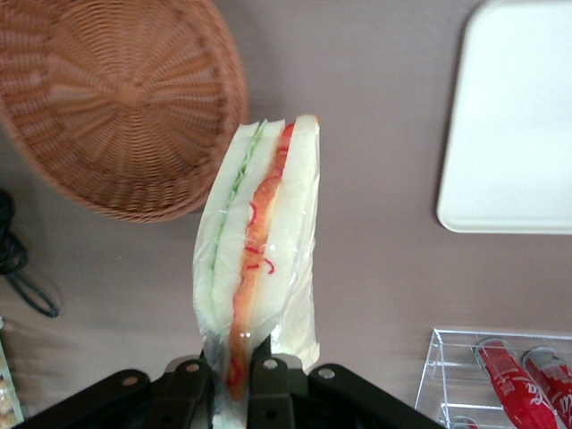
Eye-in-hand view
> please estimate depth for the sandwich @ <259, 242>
It's about 14.5 centimetres away.
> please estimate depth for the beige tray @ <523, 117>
It's about 39.9 centimetres away.
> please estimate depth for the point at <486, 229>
It's about 46.0 centimetres away.
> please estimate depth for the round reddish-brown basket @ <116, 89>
It's about 41.0 centimetres away.
